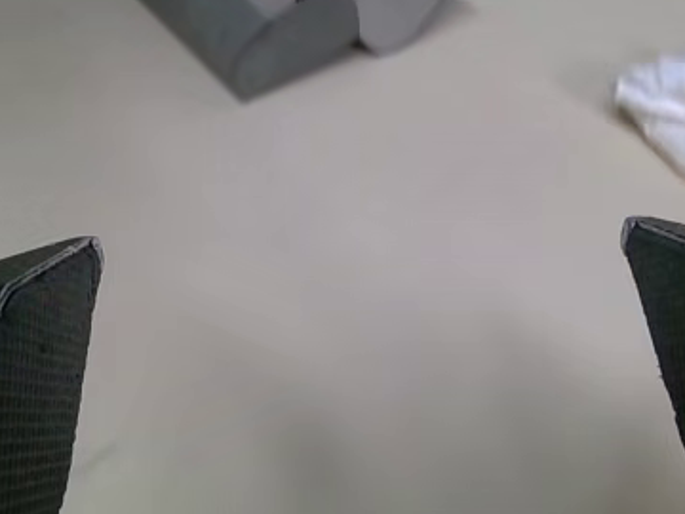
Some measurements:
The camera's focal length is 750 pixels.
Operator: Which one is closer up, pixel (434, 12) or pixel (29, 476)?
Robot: pixel (29, 476)
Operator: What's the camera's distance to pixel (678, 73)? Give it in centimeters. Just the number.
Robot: 30.0
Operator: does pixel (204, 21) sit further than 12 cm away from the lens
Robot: yes
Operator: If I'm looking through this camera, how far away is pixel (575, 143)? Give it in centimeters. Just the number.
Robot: 28.6
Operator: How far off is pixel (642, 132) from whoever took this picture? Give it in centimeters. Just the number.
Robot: 29.6
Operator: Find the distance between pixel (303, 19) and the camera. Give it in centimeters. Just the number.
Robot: 28.2
